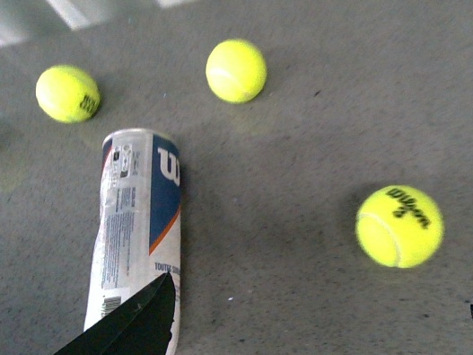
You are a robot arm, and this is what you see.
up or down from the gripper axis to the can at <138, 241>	down
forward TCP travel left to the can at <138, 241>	170 millimetres
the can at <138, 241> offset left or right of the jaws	135 millimetres left
